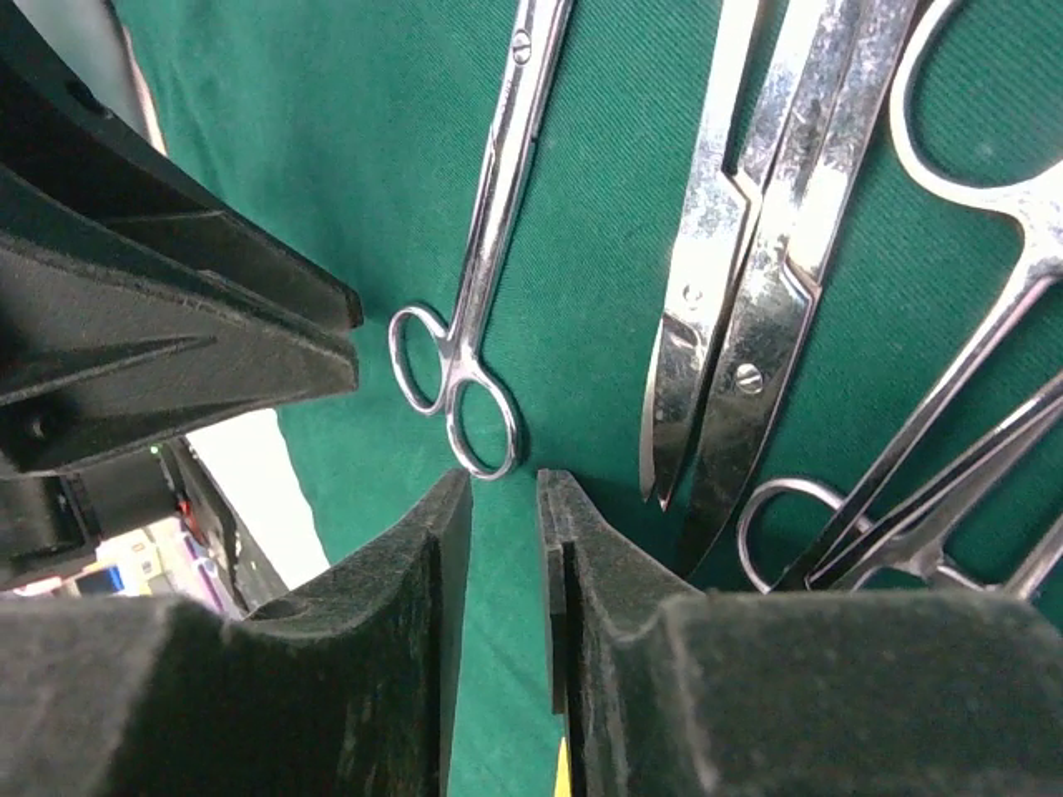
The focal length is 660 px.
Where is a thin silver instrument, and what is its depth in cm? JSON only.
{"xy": [857, 42], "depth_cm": 7.8}
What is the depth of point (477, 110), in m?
0.131
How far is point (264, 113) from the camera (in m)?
0.199
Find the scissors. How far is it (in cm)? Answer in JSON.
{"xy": [455, 349], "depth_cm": 15.9}
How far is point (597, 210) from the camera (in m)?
0.118
